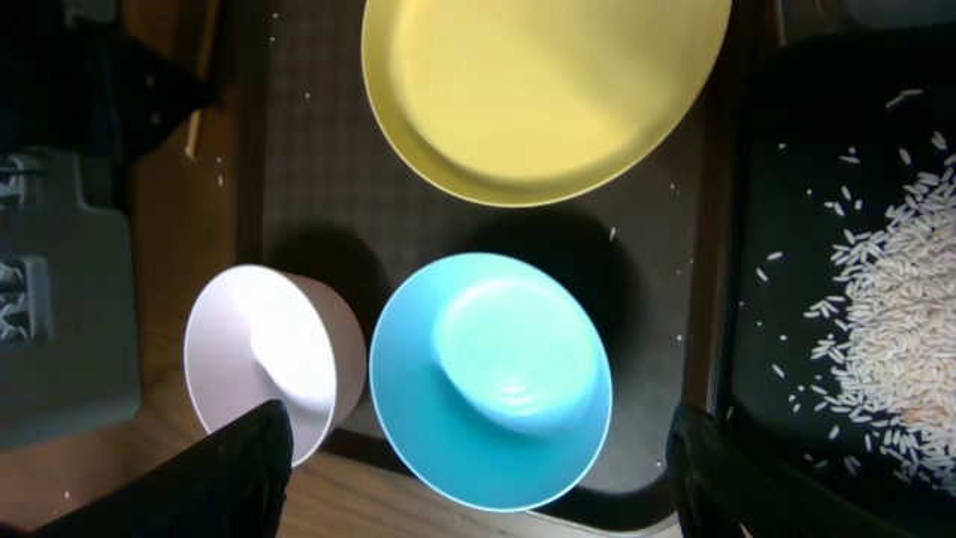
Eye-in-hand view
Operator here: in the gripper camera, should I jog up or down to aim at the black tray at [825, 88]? up
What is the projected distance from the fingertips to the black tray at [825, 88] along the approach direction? 150 millimeters
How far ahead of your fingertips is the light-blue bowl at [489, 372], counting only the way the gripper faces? 149 millimeters
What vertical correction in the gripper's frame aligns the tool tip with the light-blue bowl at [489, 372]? down: 94 millimeters
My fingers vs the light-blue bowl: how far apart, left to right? right: 8 millimeters
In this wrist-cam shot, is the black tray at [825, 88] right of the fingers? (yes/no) yes
